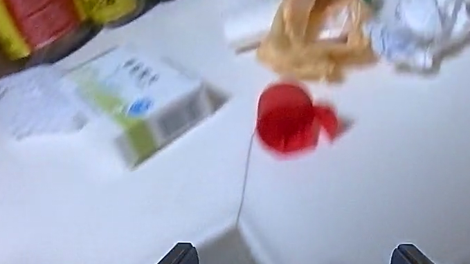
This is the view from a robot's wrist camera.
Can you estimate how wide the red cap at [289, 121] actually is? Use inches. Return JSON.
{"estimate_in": 1.6}
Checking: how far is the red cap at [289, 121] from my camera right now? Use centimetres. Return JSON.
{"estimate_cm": 28.5}
